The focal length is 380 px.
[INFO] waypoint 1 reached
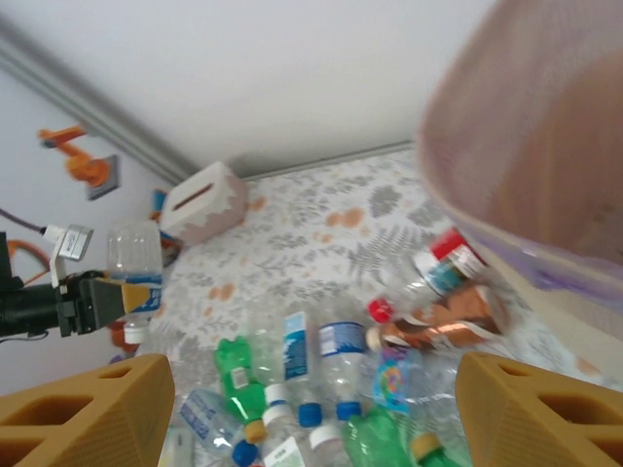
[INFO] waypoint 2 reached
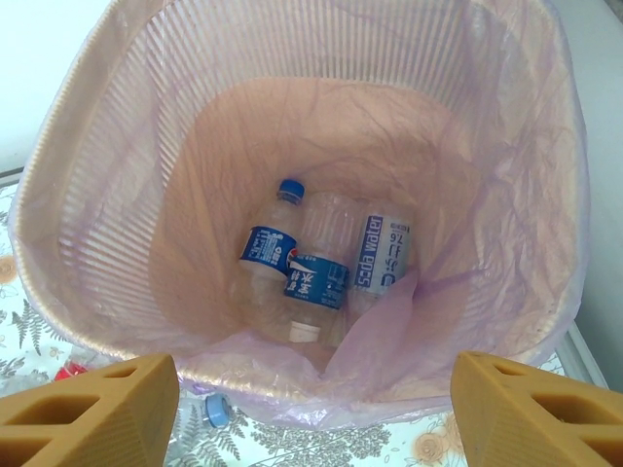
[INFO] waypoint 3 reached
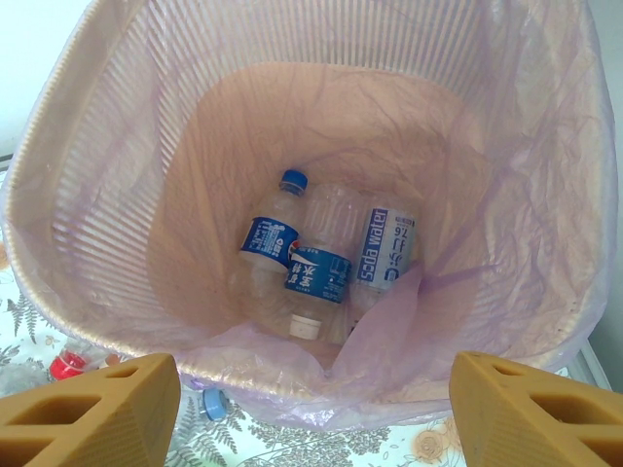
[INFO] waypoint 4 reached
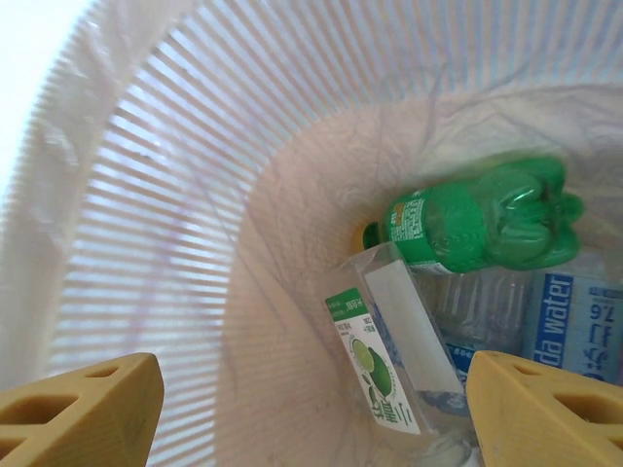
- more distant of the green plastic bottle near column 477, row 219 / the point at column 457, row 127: the green plastic bottle near column 477, row 219
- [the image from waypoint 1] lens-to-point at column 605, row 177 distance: 0.379 metres
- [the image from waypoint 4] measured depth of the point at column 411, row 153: 0.218 metres
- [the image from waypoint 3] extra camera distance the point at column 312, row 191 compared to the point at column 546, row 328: 0.322 metres
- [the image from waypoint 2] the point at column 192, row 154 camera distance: 0.313 metres
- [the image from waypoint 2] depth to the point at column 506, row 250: 0.189 metres
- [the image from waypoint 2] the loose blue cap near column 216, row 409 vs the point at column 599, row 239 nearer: the loose blue cap near column 216, row 409
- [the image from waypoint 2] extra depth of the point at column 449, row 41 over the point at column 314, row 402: 0.107 metres
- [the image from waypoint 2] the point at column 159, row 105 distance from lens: 0.262 metres
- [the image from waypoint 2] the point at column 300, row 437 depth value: 0.404 metres
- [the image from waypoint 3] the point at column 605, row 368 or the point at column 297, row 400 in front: the point at column 297, row 400
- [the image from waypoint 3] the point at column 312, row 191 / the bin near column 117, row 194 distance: 0.256 metres
